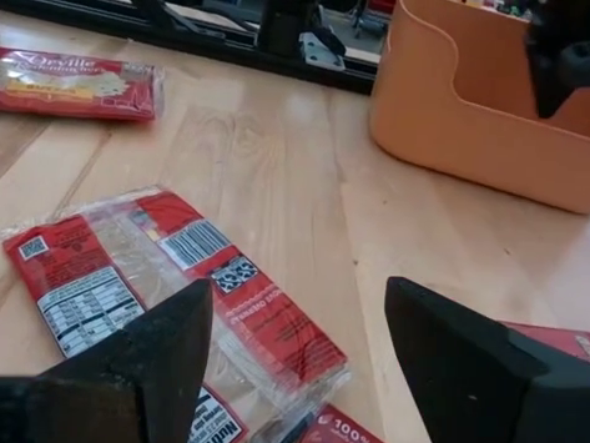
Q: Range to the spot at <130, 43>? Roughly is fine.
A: 441 mm
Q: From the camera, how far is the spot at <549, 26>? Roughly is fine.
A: 355 mm
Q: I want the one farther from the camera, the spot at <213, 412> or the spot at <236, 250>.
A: the spot at <236, 250>
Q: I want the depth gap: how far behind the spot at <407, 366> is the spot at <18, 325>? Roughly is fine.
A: 75 mm
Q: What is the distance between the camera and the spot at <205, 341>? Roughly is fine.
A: 93 mm
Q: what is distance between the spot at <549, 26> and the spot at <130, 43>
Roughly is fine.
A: 408 mm
